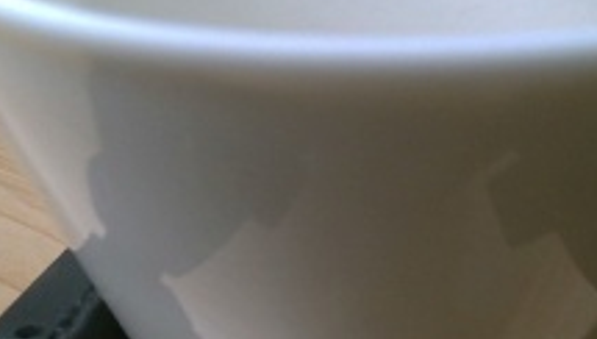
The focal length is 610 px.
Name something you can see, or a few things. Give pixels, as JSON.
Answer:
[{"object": "white cup", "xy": [387, 156]}]

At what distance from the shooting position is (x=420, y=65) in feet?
0.10

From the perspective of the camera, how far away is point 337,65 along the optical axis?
3.1 centimetres

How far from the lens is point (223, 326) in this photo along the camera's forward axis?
0.163 feet

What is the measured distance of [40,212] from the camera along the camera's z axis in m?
0.16

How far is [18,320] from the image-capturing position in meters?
0.07

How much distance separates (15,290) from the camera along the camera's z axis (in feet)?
0.47
